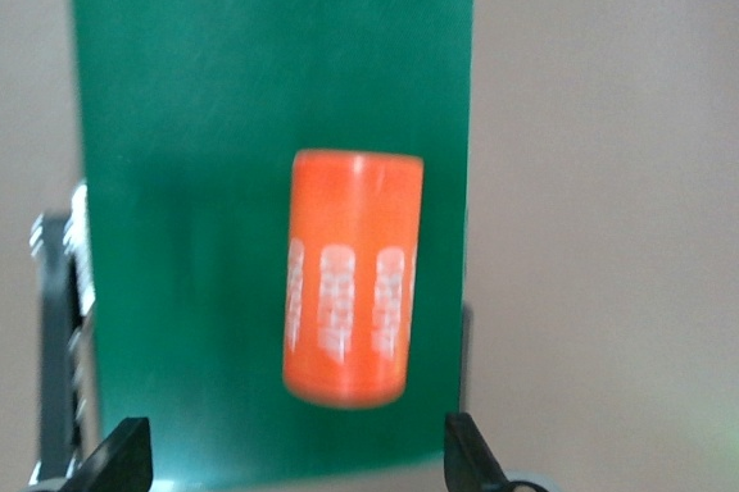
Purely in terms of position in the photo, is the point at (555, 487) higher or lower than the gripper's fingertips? In the photo, the point at (555, 487) appears lower than the gripper's fingertips.
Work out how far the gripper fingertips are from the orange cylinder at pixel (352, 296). Around 46 mm, I'd say.
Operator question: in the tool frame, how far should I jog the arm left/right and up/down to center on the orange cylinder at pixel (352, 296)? Move 17 mm to the right and 43 mm up.
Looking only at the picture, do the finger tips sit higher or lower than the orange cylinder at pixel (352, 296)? In the picture, the finger tips appear lower than the orange cylinder at pixel (352, 296).
